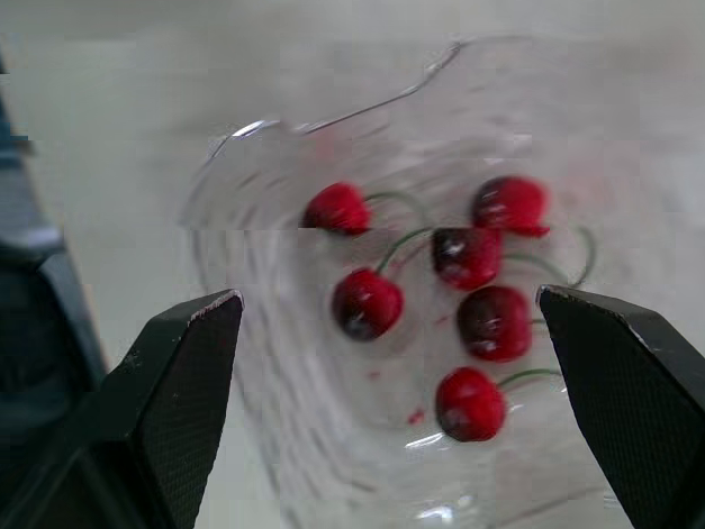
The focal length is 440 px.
**Does the surface at (200, 443) lie farther from the camera than the surface at (401, 184)?**
No.

**Does the surface at (54, 199) lie farther from the camera than the surface at (521, 212)?**
Yes.

**Find the distance between the surface at (490, 139) and the camera. Use centimetres.**
20.5

**How far does the surface at (310, 84) lie from the point of view of this shot? Use centimetres.**
21.4

**If I'm looking through this camera, how far away is the surface at (48, 164)? Use centimetres.**
22.0

**I need the actual distance from the surface at (490, 139) to the surface at (48, 164), not the on-screen one. Use centimetres.**
21.5

